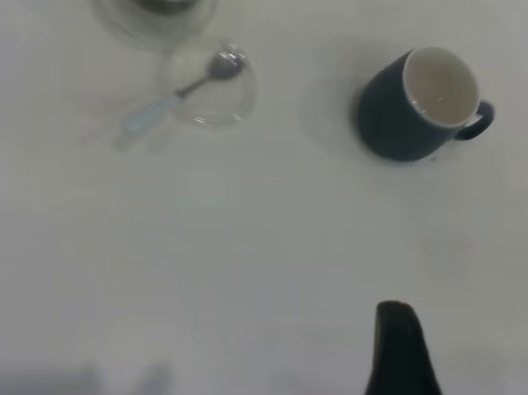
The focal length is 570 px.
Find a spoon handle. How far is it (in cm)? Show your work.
Pixel: (135, 125)
Edges: (124, 132), (179, 96)
Size in pixels = √((179 - 124)² + (132 - 96)²) = 66 px
Actual size ≈ 5.9 cm
Distance from the camera = focal length × actual size / size in pixels = 570 × 5.9 / 66 = 51.0 cm
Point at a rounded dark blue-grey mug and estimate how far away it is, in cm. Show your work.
Pixel: (420, 102)
Edges: (363, 141), (474, 75)
Size in pixels = √((474 - 363)² + (141 - 75)²) = 129 px
Actual size ≈ 11.6 cm
Distance from the camera = focal length × actual size / size in pixels = 570 × 11.6 / 129 = 51.3 cm
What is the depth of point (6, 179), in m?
0.435
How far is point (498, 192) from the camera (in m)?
0.618
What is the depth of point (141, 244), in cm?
46.1
